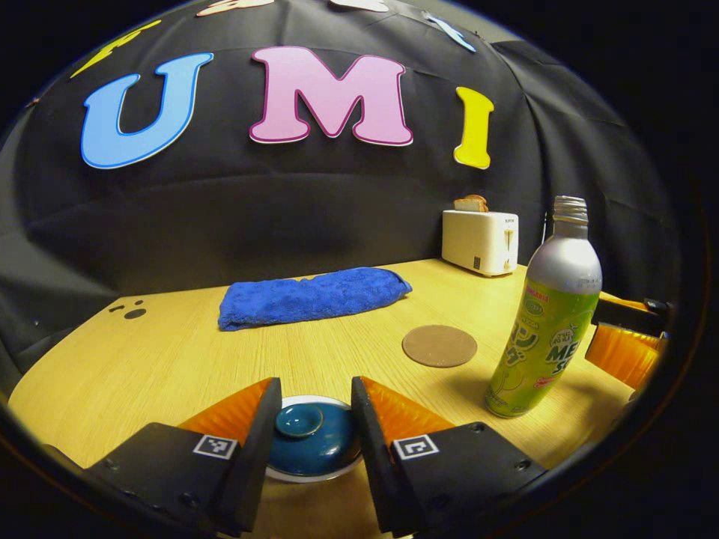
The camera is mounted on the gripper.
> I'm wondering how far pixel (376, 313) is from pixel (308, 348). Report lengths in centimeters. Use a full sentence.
Measured in 3D, the distance from pixel (308, 348) to pixel (376, 313) is 13.7 centimeters.
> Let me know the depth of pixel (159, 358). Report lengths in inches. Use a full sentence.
Seen from the camera, pixel (159, 358) lies at a depth of 8.3 inches.
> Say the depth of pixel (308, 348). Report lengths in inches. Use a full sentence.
The camera is separated from pixel (308, 348) by 10.8 inches.
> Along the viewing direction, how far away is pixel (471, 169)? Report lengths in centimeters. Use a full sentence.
The distance between the lens and pixel (471, 169) is 57.2 centimeters.
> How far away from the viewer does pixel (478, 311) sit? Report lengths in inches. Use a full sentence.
Pixel (478, 311) lies at roughly 14.3 inches from the camera.
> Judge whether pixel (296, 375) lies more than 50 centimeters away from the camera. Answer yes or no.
no
